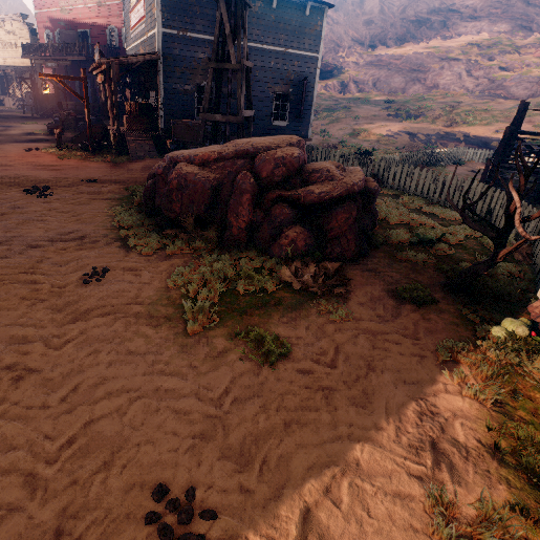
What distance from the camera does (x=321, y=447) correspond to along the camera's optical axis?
10.2ft

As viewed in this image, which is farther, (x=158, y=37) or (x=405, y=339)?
(x=158, y=37)

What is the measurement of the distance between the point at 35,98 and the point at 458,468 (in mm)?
38616

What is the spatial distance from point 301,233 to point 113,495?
4.83 meters

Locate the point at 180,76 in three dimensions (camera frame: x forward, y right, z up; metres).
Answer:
(13.71, -3.84, 8.37)

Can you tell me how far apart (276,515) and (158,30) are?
1578 centimetres

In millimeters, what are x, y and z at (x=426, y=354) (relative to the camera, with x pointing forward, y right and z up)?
(4379, 1943, -1043)

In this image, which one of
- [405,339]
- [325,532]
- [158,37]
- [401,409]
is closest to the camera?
[325,532]

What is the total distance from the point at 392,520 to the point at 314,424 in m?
0.90

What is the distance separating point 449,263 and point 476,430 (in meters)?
4.30

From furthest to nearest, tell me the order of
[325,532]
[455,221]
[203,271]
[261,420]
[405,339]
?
[455,221]
[203,271]
[405,339]
[261,420]
[325,532]

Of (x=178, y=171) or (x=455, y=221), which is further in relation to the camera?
(x=455, y=221)

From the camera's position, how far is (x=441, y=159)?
65.7 ft

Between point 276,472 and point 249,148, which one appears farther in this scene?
point 249,148

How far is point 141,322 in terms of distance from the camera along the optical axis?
14.1 ft

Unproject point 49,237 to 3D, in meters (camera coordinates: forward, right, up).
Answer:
(6.30, -4.28, 0.64)

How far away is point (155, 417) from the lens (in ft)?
10.3

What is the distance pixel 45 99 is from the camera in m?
29.2

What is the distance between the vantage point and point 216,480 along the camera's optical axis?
8.93ft

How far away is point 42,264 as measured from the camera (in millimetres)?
5346

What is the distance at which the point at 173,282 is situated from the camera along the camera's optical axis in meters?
5.27

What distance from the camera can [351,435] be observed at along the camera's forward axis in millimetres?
3243

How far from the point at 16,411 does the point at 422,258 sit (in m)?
6.80
